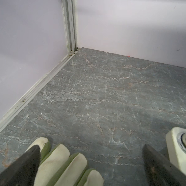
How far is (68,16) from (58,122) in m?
0.372

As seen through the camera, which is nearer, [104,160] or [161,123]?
[104,160]

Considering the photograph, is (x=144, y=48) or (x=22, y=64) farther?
(x=144, y=48)

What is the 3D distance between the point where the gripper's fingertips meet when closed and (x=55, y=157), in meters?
0.092

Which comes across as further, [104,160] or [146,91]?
[146,91]

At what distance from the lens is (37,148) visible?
0.090m

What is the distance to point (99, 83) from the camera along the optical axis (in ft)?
0.977

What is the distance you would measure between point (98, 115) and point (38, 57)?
25.6 centimetres

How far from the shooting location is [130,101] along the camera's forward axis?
0.260 metres

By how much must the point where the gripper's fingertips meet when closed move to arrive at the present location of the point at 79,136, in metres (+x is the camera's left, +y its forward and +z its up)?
(0.023, 0.102, -0.027)

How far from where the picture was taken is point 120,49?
428 mm

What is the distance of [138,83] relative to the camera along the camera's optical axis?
304mm

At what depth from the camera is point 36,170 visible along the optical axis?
89 mm

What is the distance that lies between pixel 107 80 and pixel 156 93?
0.133 m

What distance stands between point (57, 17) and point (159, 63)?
39.0 centimetres

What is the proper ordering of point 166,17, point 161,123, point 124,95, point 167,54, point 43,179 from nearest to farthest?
1. point 43,179
2. point 161,123
3. point 124,95
4. point 166,17
5. point 167,54

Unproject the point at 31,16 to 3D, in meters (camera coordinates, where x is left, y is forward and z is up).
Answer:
(0.163, 0.269, 0.192)

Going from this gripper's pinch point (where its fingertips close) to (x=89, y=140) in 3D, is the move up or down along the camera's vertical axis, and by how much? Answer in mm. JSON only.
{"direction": "down", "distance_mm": 33}

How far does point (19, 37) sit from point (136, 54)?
39.3 cm

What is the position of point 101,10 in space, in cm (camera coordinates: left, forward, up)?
(-2.8, 36.6, 27.2)

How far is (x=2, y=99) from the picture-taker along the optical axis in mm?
248

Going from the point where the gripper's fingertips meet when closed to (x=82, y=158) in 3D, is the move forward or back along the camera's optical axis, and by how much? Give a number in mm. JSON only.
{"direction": "forward", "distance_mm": 62}

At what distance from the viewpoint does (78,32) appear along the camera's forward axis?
1.436 ft

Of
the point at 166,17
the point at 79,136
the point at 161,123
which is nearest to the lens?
the point at 79,136

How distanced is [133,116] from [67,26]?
38.8cm

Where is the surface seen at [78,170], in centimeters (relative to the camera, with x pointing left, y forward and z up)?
(2.2, 14.8, -10.3)

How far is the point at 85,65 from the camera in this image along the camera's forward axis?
0.356 meters
